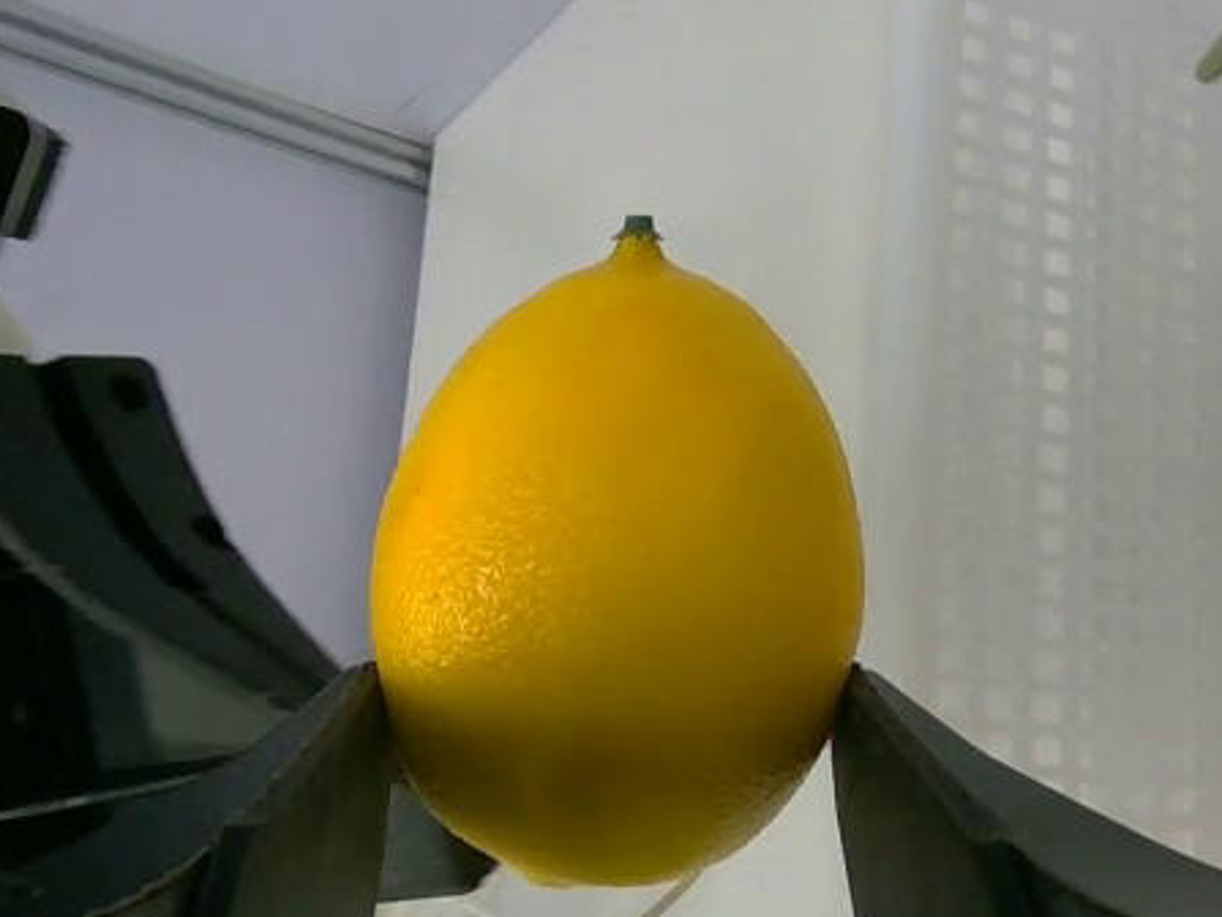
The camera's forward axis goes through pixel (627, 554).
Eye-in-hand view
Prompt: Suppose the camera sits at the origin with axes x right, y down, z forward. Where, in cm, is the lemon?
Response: [-0.1, 0.2, 11.9]

